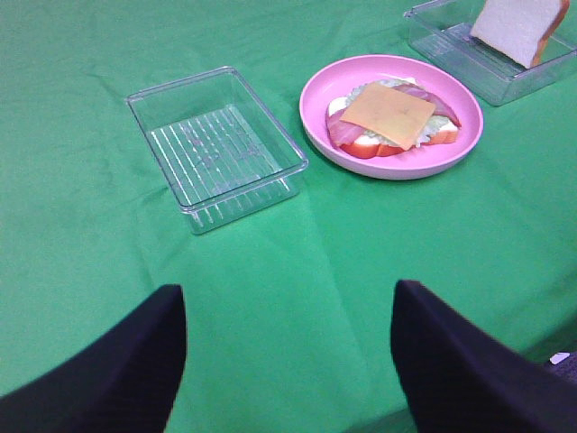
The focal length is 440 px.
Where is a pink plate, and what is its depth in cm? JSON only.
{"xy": [337, 78], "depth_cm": 58.1}
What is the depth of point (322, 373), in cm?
35.4
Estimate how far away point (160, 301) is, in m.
0.10
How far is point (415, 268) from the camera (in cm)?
41.8
